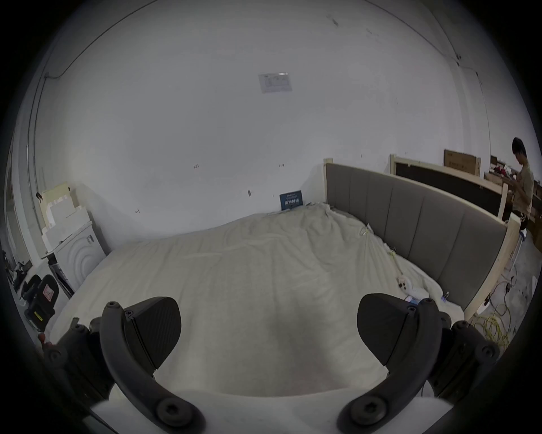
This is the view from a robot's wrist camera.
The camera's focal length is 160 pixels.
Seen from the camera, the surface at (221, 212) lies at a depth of 1192 mm.
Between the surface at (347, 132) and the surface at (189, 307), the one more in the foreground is the surface at (189, 307).
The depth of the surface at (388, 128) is 1132 mm.
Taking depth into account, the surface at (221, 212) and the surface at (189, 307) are 801 mm apart.
